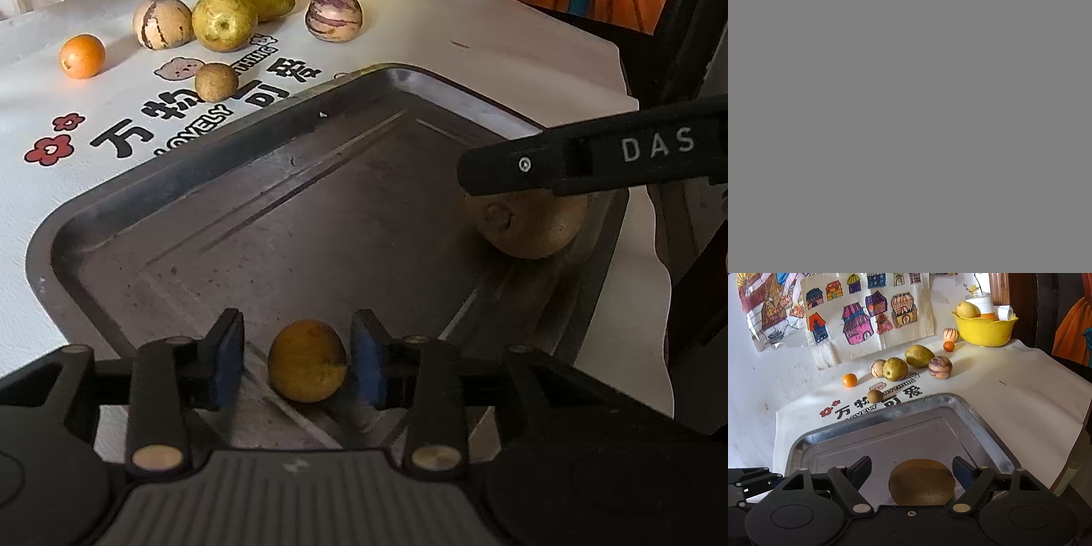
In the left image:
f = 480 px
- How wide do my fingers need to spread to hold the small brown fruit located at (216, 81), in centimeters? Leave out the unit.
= 3.0
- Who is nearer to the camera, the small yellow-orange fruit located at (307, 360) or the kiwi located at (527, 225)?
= small yellow-orange fruit
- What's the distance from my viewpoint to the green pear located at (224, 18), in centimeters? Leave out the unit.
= 33.2
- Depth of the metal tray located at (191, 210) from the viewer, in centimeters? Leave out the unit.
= 22.5
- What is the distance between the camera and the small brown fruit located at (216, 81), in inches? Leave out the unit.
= 11.7
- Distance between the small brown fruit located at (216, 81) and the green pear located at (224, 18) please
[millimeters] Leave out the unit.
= 69
